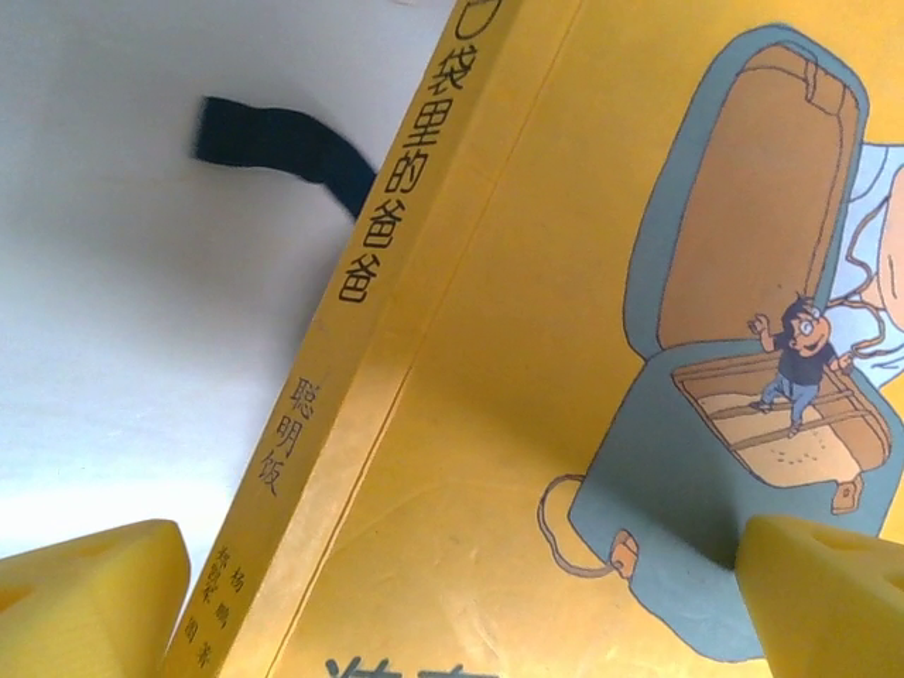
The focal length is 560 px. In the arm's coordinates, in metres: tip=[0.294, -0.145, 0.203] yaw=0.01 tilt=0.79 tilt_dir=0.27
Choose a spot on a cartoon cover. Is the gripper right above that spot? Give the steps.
Cartoon cover: pixel (565, 424)
Where the gripper would land: (463, 541)
Gap right in the picture ≈ 0.014 m
Gap up in the picture ≈ 0.020 m
Picture right, in the arm's axes = (cos(yaw), sin(yaw)) = (cos(0.01), sin(0.01)) = (1.000, 0.010)
Picture up, in the arm's axes = (-sin(yaw), cos(yaw)) = (-0.010, 1.000)
Move = gap right * picture right + gap up * picture up = 0.014 * (1.000, 0.010) + 0.020 * (-0.010, 1.000) = (0.014, 0.020) m
New position = tip + move = (0.294, -0.145) + (0.014, 0.020) = (0.308, -0.125) m
Distance to move = sqrt(0.014^2 + 0.020^2) = 0.024 m
Lined up (within 0.02 m)? 0.024 >= 0.02, so no
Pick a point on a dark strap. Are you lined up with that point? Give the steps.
Dark strap: pixel (283, 141)
Where the gripper would land: (463, 541)
Gap right in the picture ≈ 0.067 m (measured in the arm's xy plane; from this camera angle, the point appears left of the landing spot)
Gap up in the picture ≈ 0.074 m
Picture right, in the arm's axes = (cos(yaw), sin(yaw)) = (cos(0.01), sin(0.01)) = (1.000, 0.010)
Picture up, in the arm's axes = (-sin(yaw), cos(yaw)) = (-0.010, 1.000)
Move = gap right * picture right + gap up * picture up = 0.067 * (1.000, 0.010) + 0.074 * (-0.010, 1.000) = (0.066, 0.075) m
New position = tip + move = (0.294, -0.145) + (0.066, 0.075) = (0.360, -0.070) m
Distance to move = sqrt(0.066^2 + 0.075^2) = 0.100 m
Lined up (within 0.02 m)? 0.100 >= 0.02, so no
